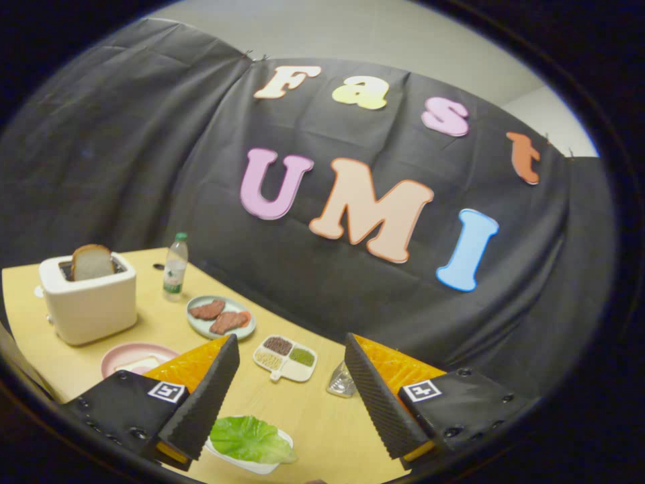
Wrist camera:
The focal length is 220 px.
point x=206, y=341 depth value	43.0 centimeters
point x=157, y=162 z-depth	70.0 centimeters
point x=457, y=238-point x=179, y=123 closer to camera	point x=457, y=238
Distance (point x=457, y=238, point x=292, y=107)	78.1 centimeters
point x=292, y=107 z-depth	69.1 centimeters
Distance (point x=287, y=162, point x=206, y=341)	68.2 centimeters
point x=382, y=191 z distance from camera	64.3 centimeters
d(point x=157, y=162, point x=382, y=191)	92.2 centimeters
